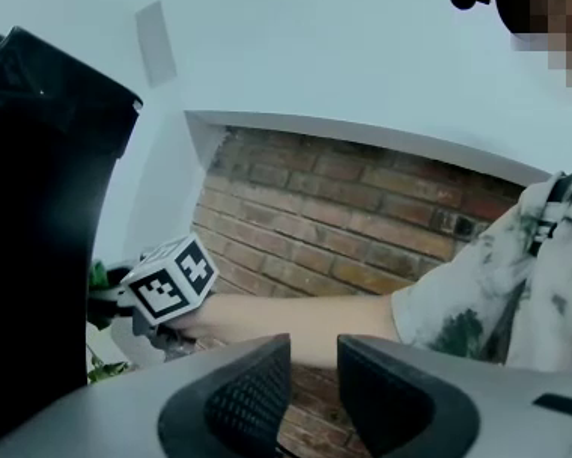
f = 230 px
* **measured depth of point <259, 140>:** 64.1cm.
* **measured depth of point <277, 122>:** 49.6cm.
* **measured depth of point <133, 232>:** 59.1cm.
* **measured depth of point <234, 35>:** 44.4cm.
* **measured depth of point <292, 30>:** 40.9cm.
* **measured depth of point <118, 297>:** 24.0cm.
